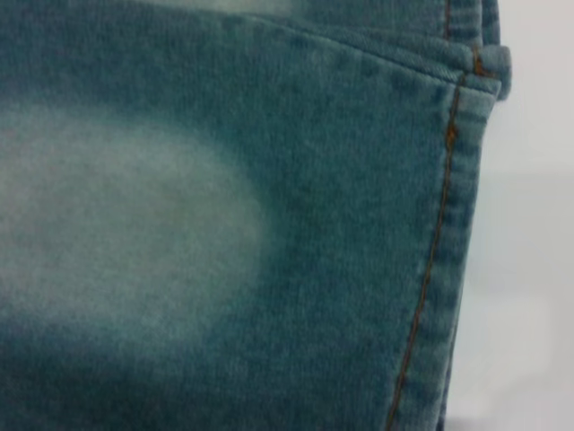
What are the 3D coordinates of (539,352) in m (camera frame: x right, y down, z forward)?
(0.095, 0.052, 0.212)

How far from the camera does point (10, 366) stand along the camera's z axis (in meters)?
0.213

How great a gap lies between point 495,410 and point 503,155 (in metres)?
0.105

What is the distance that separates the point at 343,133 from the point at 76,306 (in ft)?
0.429

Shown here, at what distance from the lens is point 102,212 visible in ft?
0.759

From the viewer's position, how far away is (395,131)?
0.755ft

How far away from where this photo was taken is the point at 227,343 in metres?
0.214

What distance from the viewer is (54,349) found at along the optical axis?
0.214 meters

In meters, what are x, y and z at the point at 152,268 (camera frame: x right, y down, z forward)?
(-0.058, 0.021, 0.224)

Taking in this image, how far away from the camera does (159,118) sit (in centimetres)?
23.9

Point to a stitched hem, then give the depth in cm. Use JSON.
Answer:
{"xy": [448, 225], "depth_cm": 22.4}

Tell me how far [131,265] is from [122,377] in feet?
0.144

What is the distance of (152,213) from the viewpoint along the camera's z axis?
9.09 inches

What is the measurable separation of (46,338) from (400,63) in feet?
0.590

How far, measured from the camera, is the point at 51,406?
208 mm
